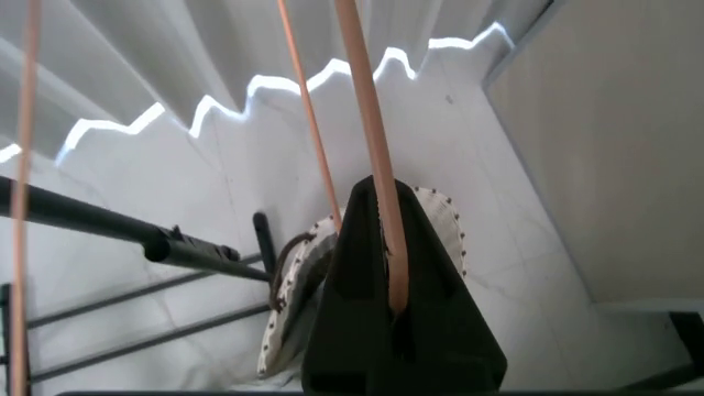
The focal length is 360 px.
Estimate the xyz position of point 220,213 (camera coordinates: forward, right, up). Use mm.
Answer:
(1081, -398, -48)

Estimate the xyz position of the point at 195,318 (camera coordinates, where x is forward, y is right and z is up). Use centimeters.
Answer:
(101.1, -44.7, -34.5)

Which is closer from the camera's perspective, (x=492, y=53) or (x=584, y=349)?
(x=584, y=349)

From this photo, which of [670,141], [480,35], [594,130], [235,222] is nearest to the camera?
[670,141]

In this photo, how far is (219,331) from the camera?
3.298 feet

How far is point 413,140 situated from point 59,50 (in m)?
0.962

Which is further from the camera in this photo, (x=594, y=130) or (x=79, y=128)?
(x=79, y=128)

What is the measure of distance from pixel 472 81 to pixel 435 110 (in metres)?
0.180

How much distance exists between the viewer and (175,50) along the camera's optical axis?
0.890m

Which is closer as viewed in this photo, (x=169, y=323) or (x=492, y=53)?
(x=169, y=323)

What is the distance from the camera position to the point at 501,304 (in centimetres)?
106.3

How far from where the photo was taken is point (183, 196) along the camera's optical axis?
108.7 centimetres

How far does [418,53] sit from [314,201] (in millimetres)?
592

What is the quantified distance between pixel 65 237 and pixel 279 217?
64.2cm

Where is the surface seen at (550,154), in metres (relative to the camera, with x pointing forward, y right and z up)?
(1.070, 0.607, 0.133)

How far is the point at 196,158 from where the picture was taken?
111.7 cm

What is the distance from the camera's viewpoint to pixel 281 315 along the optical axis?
627 mm

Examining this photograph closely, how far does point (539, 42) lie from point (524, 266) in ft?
2.179

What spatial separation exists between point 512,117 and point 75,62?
124.8 cm

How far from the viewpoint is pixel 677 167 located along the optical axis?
76.5cm

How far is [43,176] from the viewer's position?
107.8 cm

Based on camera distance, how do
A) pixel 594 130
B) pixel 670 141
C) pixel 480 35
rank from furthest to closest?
pixel 480 35 > pixel 594 130 > pixel 670 141

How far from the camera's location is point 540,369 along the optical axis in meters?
1.026
